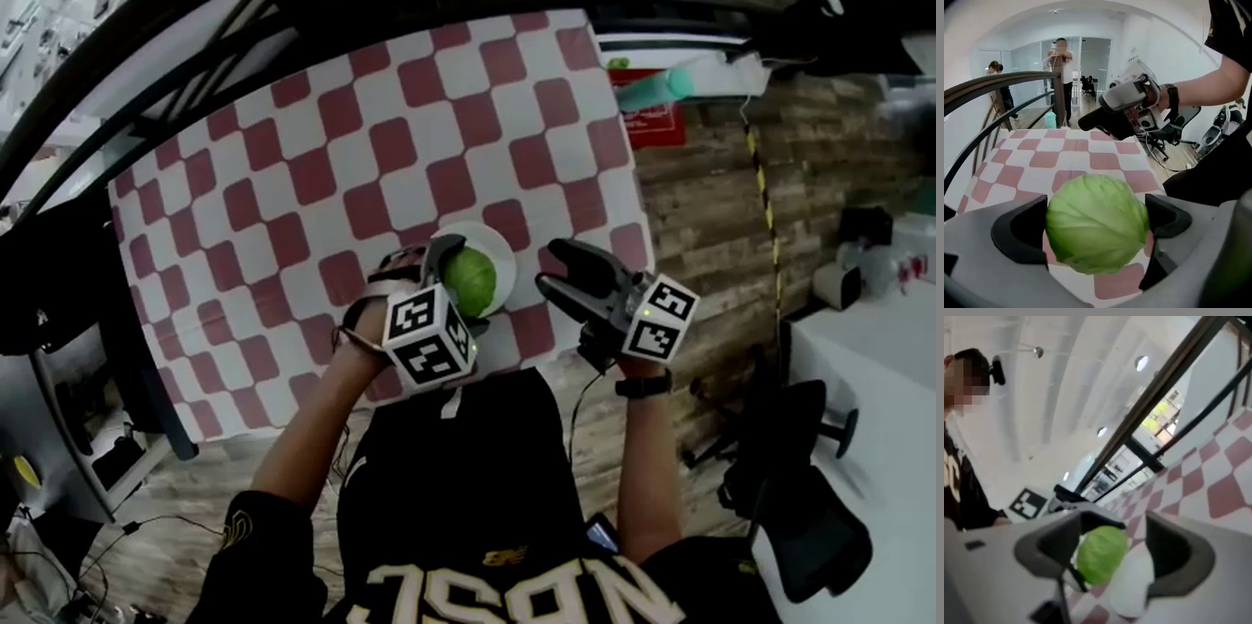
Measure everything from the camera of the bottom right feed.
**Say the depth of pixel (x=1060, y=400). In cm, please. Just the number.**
360.2

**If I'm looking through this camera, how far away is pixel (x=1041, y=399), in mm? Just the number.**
3104

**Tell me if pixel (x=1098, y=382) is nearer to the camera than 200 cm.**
Nope

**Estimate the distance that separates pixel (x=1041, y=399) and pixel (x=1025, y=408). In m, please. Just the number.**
0.566

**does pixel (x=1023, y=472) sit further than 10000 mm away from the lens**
Nope

